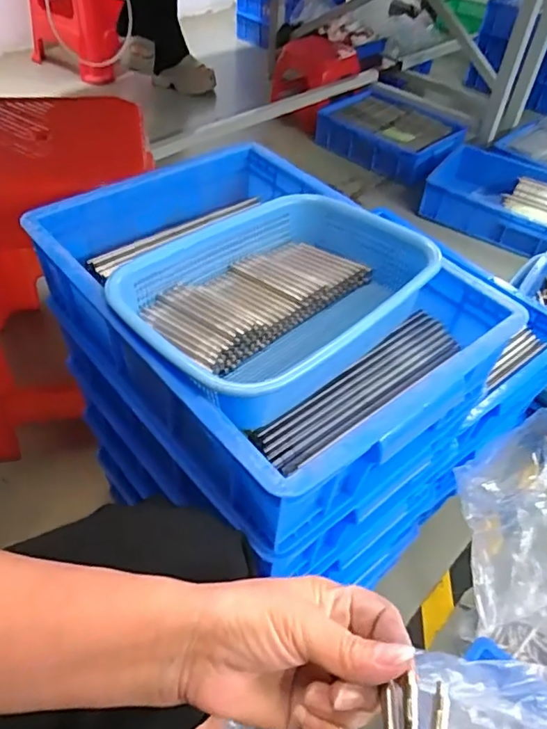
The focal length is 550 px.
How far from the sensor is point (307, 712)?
28.2cm

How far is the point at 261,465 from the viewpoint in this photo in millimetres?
365

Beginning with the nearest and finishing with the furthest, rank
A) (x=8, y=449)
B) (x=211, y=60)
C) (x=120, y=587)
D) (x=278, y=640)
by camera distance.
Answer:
1. (x=278, y=640)
2. (x=120, y=587)
3. (x=8, y=449)
4. (x=211, y=60)

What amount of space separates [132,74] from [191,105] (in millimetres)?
253

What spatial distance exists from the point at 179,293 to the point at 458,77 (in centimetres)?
230.6

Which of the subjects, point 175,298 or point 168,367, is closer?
point 168,367

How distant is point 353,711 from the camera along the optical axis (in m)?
0.274

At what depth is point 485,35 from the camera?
2151 mm

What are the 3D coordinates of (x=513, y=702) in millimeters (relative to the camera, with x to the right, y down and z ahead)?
(205, 288, 466)

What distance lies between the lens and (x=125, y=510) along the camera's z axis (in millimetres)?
391

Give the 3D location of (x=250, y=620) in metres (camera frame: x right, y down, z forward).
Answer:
(-0.011, 0.129, 0.276)

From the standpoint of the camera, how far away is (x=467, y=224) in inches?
59.55

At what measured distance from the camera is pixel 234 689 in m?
0.284

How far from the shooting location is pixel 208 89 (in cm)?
205.2

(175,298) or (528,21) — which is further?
(528,21)

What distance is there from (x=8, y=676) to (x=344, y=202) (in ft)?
1.695

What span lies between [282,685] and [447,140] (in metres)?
1.714

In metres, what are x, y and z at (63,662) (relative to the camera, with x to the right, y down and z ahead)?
(-0.108, 0.154, 0.282)

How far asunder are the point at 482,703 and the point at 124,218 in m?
0.588

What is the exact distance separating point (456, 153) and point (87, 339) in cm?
139.2

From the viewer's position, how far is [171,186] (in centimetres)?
62.8

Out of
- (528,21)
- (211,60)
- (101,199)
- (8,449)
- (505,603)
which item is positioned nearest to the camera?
(101,199)

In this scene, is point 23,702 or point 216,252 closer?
point 23,702
